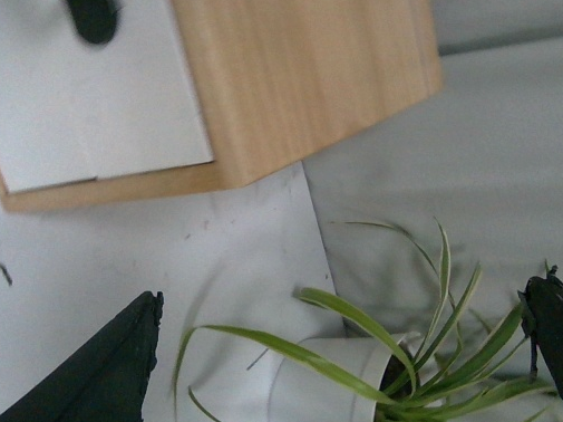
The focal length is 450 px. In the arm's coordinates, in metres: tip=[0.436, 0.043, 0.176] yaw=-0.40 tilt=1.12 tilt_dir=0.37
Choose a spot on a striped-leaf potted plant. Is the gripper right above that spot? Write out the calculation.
Striped-leaf potted plant: pixel (314, 402)
Spot straight below the gripper: left of the image
Gap right in the image ≈ 0.307 m
Gap up in the image ≈ -0.127 m
Image right, in the arm's axes = (cos(yaw), sin(yaw)) = (cos(-0.40), sin(-0.40)) = (0.921, -0.389)
Image up, in the arm's axes = (-sin(yaw), cos(yaw)) = (0.389, 0.921)
Move = gap right * image right + gap up * image up = 0.307 * (0.921, -0.389) + (-0.127) * (0.389, 0.921) = (0.233, -0.236) m
Goal = tip + move = (0.436, 0.043) + (0.233, -0.236) = (0.669, -0.193) m
Distance to move = sqrt(0.233^2 + (-0.236)^2) = 0.332 m
Lined up (within 0.02 m)? 0.332 >= 0.02, so no
